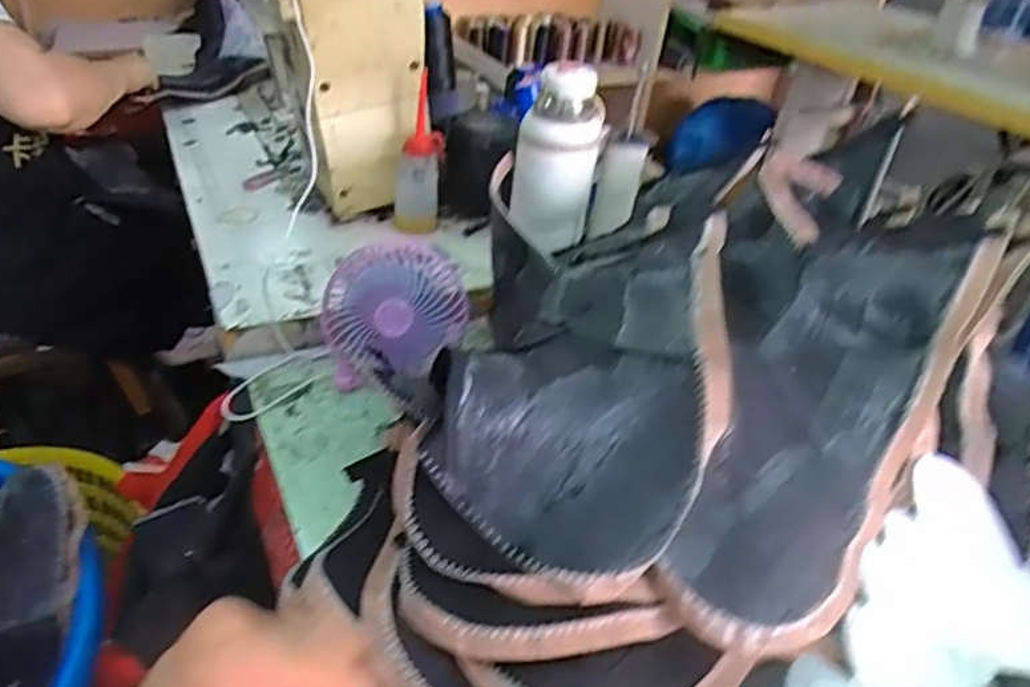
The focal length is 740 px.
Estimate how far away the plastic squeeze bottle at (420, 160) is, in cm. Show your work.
Opposite edges: (427, 66), (415, 234)
True span ≈ 20.2 cm
Span in the image = sqrt((427 - 415)^2 + (234 - 66)^2) = 168 px
Distance = focal length * true span / span in the image = 740 * 20.2 / 168 = 89.0 cm
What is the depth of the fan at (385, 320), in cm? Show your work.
Opposite edges: (320, 312), (470, 312)
True span ≈ 14.2 cm
Span in the image = 470 - 320 = 150 px
Distance = focal length * true span / span in the image = 740 * 14.2 / 150 = 70.1 cm
